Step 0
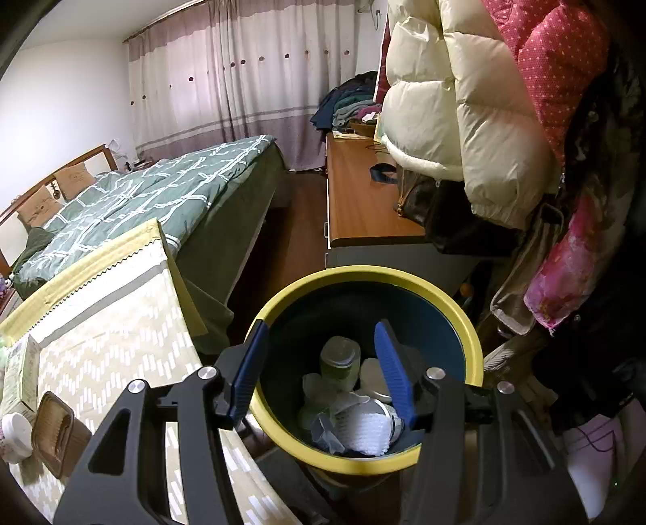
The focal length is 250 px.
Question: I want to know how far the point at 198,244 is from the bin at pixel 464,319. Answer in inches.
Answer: 31.0 inches

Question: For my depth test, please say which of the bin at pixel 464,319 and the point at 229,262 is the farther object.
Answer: The point at 229,262

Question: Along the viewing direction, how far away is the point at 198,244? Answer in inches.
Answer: 30.0 inches

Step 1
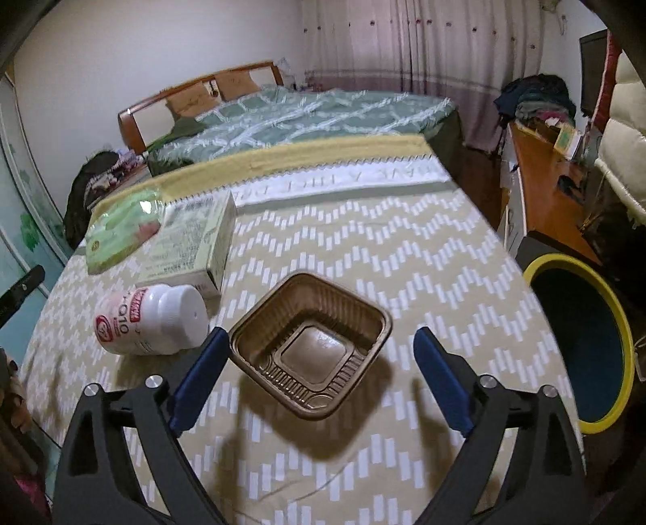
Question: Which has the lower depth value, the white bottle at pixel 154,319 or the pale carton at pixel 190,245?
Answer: The white bottle

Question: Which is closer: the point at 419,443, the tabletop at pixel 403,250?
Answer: The point at 419,443

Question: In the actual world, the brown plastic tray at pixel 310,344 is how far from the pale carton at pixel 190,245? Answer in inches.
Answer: 4.7 inches

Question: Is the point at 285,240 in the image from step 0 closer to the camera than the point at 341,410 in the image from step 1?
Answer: No

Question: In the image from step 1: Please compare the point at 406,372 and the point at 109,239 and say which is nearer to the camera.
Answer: The point at 406,372

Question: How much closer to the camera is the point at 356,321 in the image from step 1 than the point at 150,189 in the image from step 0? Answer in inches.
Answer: 40.7 inches

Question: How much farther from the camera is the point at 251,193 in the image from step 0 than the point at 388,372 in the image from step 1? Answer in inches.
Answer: 45.9 inches

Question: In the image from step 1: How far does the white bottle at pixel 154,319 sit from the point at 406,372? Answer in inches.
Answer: 5.8 inches

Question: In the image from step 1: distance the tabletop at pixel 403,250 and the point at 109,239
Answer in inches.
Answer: 13.5 inches

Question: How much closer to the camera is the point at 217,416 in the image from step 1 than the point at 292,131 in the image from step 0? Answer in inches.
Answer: 93.1 inches

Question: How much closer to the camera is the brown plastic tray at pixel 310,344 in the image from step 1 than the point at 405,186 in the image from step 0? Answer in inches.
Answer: 18.1 inches

